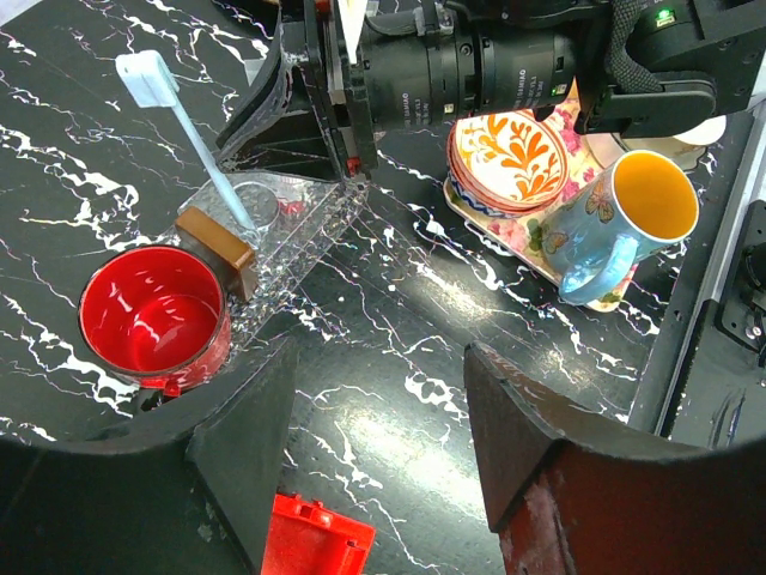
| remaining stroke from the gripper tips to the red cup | 14.0 cm. |
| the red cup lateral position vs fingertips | Left 18.2 cm. |
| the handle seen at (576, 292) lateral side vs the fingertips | Right. |
